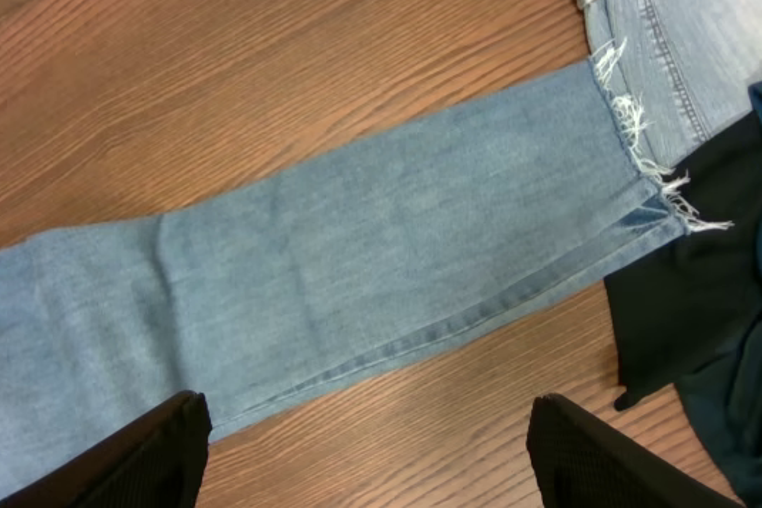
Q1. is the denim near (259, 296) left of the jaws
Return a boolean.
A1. True

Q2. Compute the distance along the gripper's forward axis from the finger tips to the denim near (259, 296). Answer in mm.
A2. 275 mm.

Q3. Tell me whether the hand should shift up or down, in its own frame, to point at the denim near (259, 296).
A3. Down.

